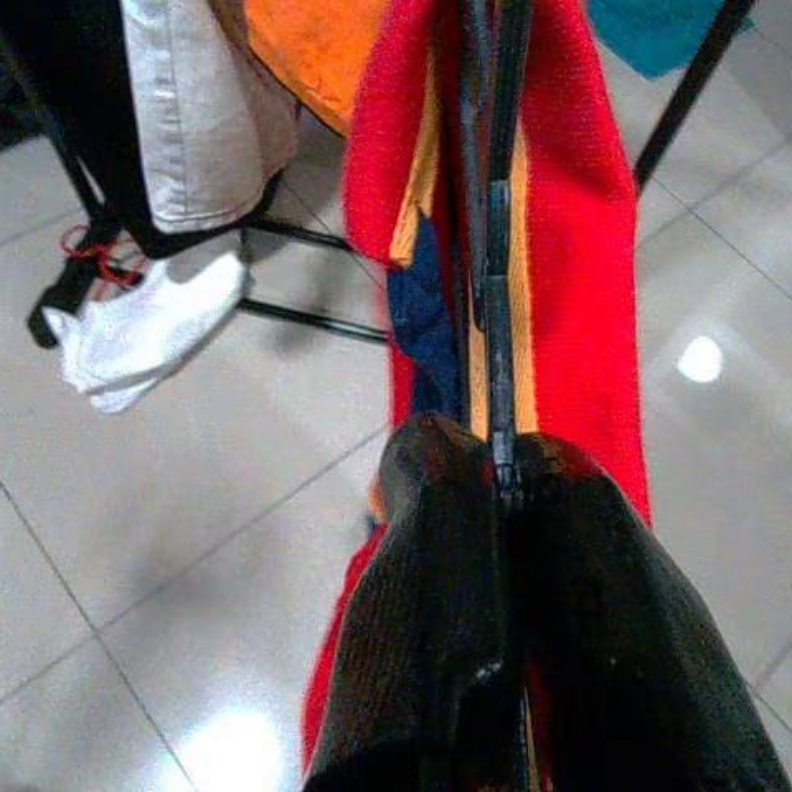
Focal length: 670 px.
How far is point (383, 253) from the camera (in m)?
0.124
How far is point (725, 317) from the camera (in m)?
0.980
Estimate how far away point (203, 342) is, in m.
0.852
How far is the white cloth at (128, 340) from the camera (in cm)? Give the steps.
Physical size ≈ 24.5 cm
Endpoints: (63, 373), (246, 282)
Apparent size = sqrt((246 - 63)^2 + (373 - 282)^2) = 204 px
Distance from the camera = focal length * physical size / apparent size = 670 * 24.5 / 204 = 80.5 cm
